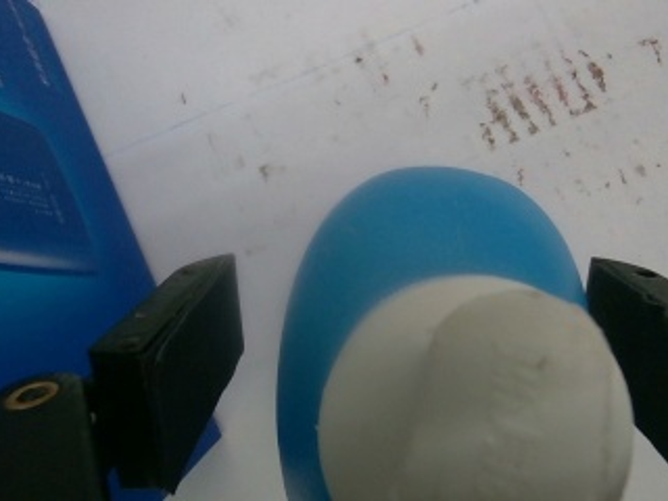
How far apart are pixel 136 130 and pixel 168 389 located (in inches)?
8.17

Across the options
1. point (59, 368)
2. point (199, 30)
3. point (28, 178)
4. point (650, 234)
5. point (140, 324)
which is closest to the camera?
point (140, 324)

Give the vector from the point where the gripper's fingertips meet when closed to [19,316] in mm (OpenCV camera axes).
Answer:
(-115, 13, 35)

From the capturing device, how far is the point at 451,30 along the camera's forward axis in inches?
9.17

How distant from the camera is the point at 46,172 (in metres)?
0.191

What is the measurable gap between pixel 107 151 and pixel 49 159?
52 millimetres

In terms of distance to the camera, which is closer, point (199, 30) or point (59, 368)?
point (59, 368)

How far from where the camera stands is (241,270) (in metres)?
0.239

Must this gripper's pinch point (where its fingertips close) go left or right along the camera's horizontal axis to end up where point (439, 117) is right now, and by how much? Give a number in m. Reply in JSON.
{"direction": "right", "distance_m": 0.037}

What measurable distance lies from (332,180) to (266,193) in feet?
0.116

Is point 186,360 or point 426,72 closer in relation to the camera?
point 186,360

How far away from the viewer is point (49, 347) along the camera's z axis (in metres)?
0.155

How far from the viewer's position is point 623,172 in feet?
0.736

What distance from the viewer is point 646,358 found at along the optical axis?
0.247 ft

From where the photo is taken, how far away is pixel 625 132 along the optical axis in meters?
0.225

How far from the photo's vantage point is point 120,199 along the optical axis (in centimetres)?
24.2

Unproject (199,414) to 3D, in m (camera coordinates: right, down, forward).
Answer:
(-0.025, 0.030, 0.085)

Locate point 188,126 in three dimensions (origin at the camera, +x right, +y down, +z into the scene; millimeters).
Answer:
(-75, -65, 243)

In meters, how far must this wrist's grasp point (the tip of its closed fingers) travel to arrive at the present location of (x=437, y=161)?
0.136

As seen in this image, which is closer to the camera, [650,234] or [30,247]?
[30,247]

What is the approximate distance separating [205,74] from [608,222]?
0.224m

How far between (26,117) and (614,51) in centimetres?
27.9

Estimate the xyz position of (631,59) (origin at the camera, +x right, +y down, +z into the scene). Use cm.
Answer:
(15.6, -10.0, 22.5)

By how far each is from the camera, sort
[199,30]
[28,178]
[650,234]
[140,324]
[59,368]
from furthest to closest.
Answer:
[199,30]
[650,234]
[28,178]
[59,368]
[140,324]

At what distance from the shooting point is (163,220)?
0.242 metres

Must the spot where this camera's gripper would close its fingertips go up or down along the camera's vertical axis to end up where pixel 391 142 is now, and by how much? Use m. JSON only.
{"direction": "up", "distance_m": 0.063}

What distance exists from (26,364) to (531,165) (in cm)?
22.7
